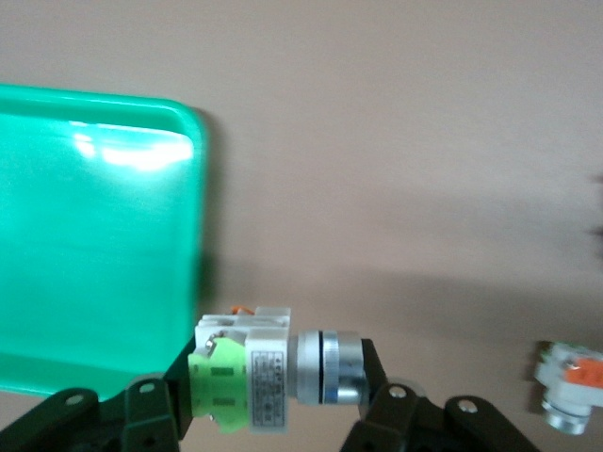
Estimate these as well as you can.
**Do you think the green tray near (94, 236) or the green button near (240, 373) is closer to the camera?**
The green button is nearer the lens.

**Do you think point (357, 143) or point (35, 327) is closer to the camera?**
Point (357, 143) is nearer the lens.

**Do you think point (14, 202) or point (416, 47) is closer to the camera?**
Point (416, 47) is nearer the lens.

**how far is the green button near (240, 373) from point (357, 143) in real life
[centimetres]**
Close to 20.3 centimeters.

